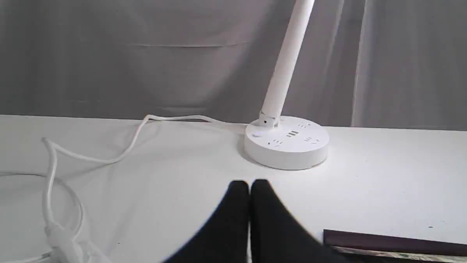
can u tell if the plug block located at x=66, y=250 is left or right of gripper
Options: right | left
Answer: left
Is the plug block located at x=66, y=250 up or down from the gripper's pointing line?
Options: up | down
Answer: down
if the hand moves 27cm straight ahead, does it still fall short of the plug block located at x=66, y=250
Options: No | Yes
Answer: No
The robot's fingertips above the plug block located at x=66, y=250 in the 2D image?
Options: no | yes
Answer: yes
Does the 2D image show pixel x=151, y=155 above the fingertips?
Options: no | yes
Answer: yes
